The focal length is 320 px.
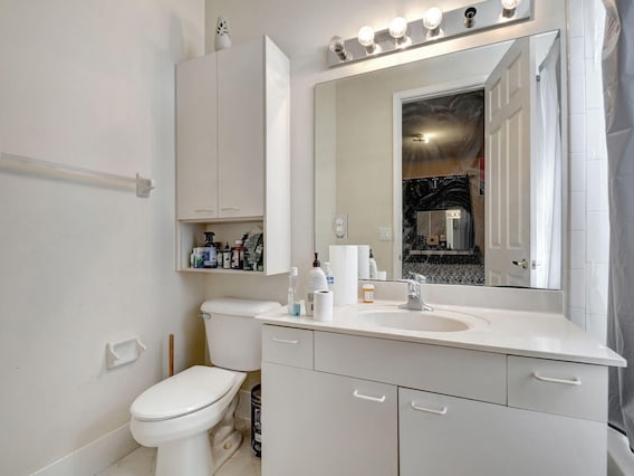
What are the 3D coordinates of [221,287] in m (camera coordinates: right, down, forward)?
(-0.60, 0.31, 2.03)

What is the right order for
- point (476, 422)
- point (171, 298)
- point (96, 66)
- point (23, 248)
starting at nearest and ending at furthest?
1. point (476, 422)
2. point (23, 248)
3. point (96, 66)
4. point (171, 298)

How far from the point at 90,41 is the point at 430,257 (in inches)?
72.9

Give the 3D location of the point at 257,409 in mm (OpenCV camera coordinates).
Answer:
(-302, 864, 1629)

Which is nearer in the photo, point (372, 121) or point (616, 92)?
point (616, 92)

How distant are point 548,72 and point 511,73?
0.43 feet

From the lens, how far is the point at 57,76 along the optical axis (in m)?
1.36

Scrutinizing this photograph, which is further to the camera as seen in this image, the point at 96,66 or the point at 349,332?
the point at 96,66

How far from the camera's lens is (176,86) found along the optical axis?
73.2 inches

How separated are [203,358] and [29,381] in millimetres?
916

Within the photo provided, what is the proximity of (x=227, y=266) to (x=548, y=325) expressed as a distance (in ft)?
4.88

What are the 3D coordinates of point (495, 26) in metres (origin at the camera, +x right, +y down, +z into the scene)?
(0.77, -0.91, 1.40)

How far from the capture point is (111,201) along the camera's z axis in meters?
1.56

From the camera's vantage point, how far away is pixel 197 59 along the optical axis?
5.90 ft

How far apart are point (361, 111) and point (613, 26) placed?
0.96 m

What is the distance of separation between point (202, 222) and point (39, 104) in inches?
36.6

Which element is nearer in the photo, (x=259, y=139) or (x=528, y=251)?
(x=528, y=251)

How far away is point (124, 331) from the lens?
162 centimetres

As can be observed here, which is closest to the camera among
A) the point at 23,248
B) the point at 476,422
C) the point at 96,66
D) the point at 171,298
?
the point at 476,422

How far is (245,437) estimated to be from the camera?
5.84 feet

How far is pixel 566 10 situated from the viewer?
1299 millimetres

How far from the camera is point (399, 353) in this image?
3.47 ft

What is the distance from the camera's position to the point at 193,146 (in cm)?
181
